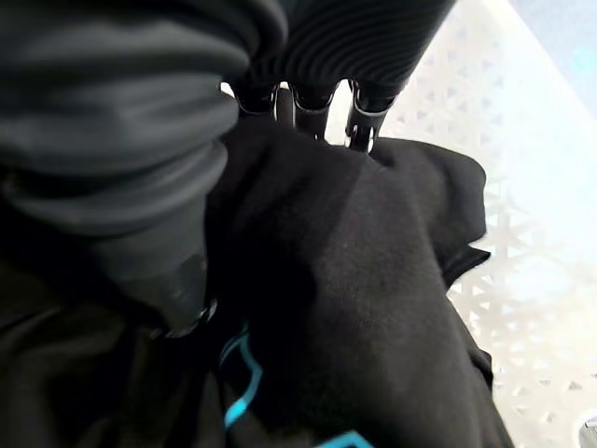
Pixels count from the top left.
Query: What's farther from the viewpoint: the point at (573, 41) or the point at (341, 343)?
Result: the point at (573, 41)
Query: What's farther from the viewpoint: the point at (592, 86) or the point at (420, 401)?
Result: the point at (592, 86)
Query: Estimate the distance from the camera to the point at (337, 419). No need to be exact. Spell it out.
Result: seven centimetres
